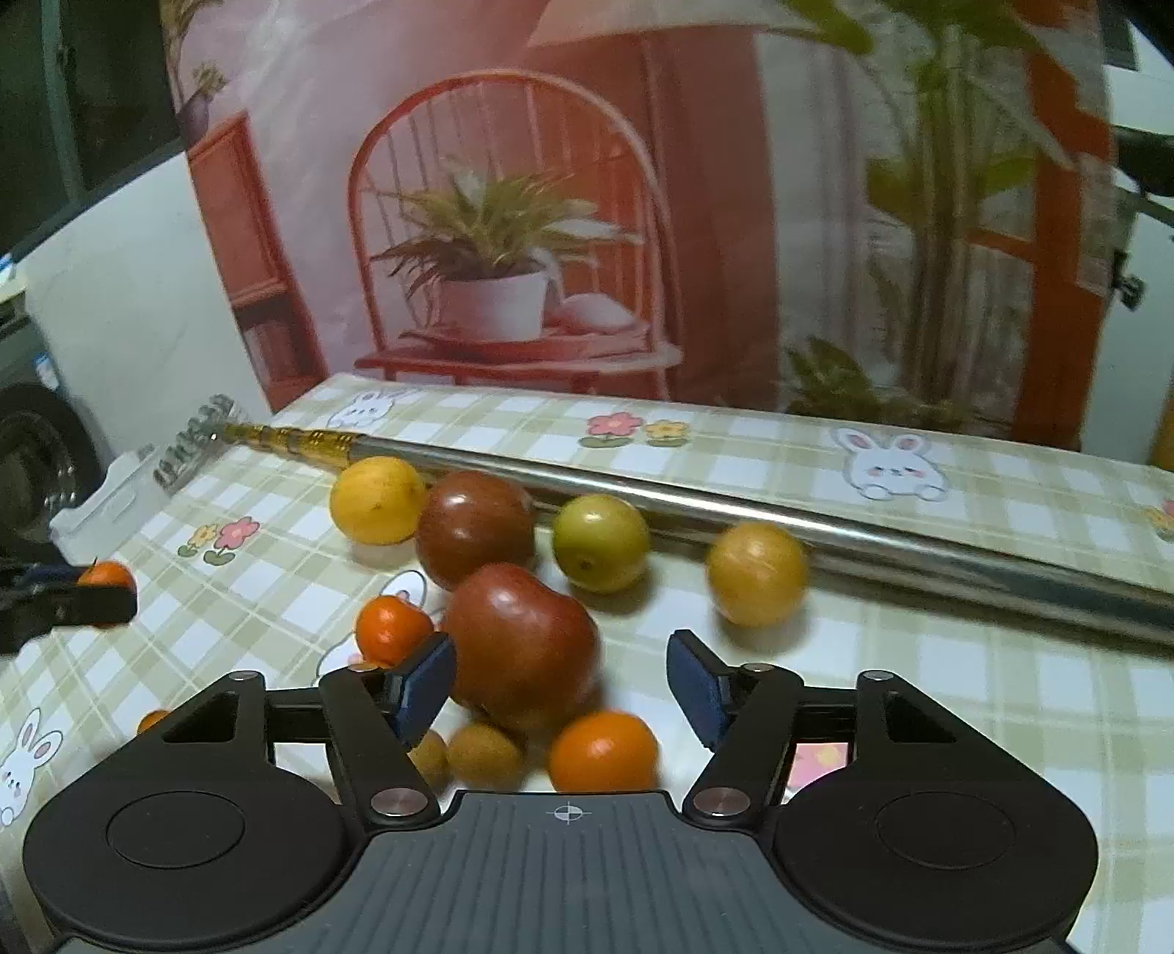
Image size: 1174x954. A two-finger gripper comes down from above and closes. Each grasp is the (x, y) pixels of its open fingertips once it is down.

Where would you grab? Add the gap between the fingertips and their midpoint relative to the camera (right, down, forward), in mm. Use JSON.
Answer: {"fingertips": [[536, 551], [674, 575]], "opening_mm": 73, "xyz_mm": [19, 24, 270]}

